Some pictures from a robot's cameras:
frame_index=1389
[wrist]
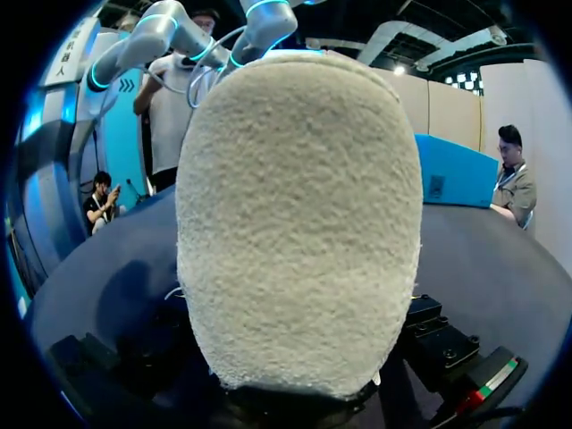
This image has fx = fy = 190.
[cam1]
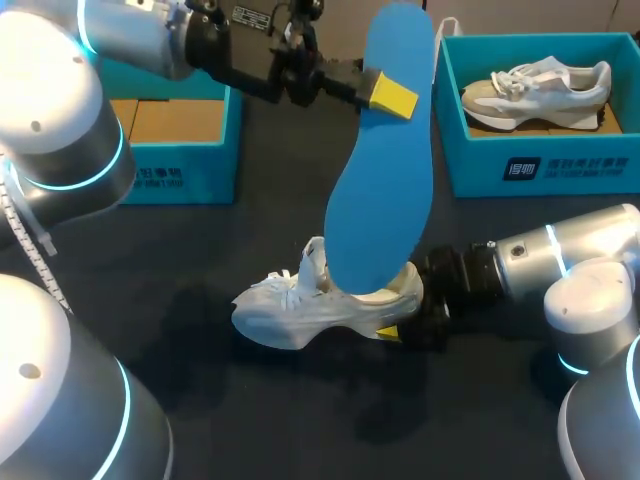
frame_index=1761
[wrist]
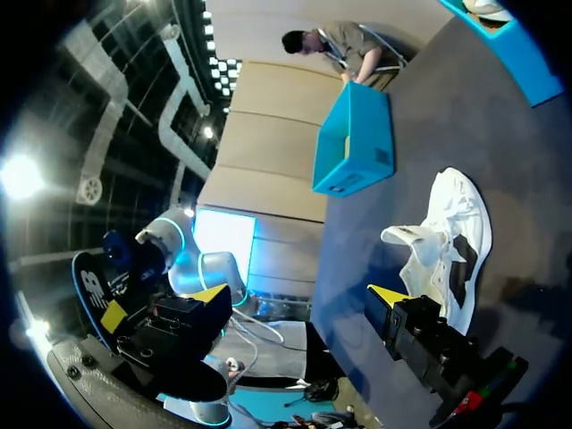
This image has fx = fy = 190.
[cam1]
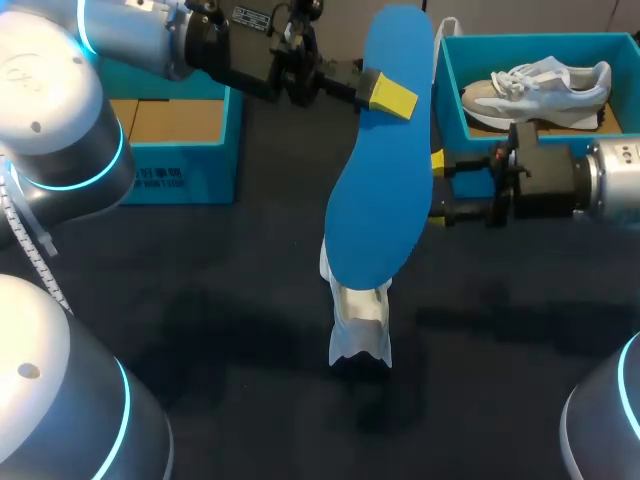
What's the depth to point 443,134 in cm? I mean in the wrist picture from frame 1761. 26.9 cm.
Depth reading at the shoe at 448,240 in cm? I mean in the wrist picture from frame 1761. 18.0 cm.
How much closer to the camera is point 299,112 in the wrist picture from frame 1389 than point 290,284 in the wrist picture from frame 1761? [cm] 211.2 cm.
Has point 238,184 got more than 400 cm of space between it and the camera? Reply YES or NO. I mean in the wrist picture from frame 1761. NO.
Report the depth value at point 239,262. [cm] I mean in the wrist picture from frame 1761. 182.6 cm.
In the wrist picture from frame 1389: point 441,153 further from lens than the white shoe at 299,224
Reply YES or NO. YES.
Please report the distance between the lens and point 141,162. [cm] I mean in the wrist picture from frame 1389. 177.6 cm.
